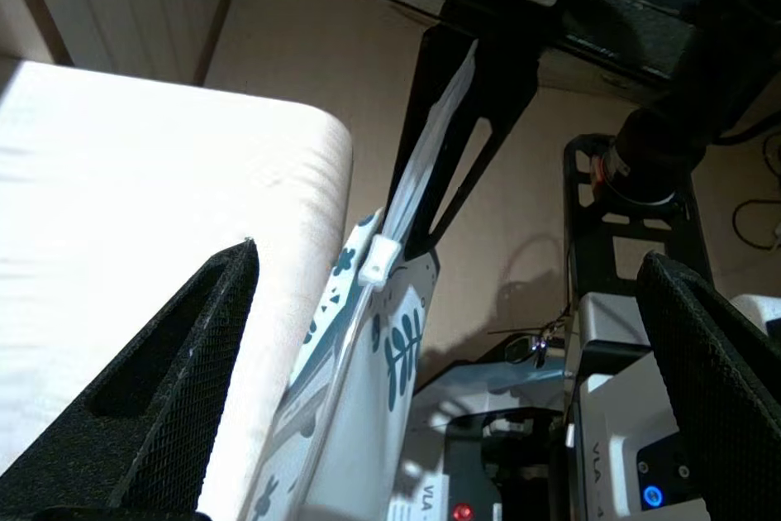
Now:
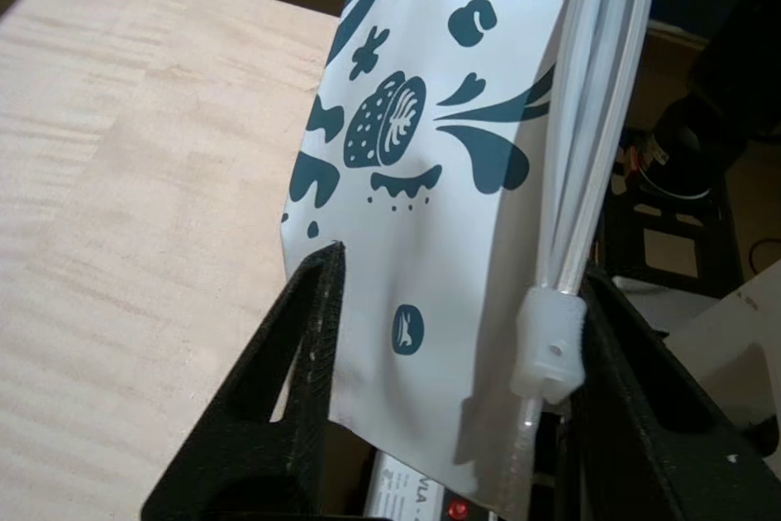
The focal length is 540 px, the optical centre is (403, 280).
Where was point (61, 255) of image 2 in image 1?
[52, 396]
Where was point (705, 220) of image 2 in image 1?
[672, 223]
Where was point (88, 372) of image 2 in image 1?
hidden
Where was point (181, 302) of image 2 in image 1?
hidden
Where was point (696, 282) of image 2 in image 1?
hidden
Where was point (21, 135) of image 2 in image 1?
[0, 278]
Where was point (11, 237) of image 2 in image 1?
[5, 385]
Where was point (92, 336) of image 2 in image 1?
hidden
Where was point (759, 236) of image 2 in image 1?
[742, 198]
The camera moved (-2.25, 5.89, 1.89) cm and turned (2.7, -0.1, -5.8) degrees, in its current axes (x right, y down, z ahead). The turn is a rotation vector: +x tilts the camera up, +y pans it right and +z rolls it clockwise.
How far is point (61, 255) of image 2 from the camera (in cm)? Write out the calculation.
Same point in image 1: (52, 396)
Lens distortion: small
With the camera's turn undone = (52, 396) rotated by (-2.7, 0.1, 5.8) degrees = (39, 386)
Shift in y = 386 - 255 = 131 px
Pixels from centre = 386 - 280 = 106 px
Depth = (focal length * move down - pixels from centre * move ahead) / shift = (540 * 5.89 - 106 * 1.89) / 131 = (3180.6 - 200.34) / 131 = 2980.26 / 131 = 22.8 cm
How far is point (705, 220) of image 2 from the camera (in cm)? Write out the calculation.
Same point in image 1: (672, 223)
Lens distortion: small
With the camera's turn undone = (672, 223) rotated by (-2.7, 0.1, 5.8) degrees = (676, 276)
Shift in y = 276 - 220 = 56 px
Pixels from centre = 276 - 280 = -4 px
Depth = (focal length * move down - pixels from centre * move ahead) / shift = (540 * 5.89 - (-4) * 1.89) / 56 = (3180.6 - (-7.56)) / 56 = 3188.16 / 56 = 56.9 cm
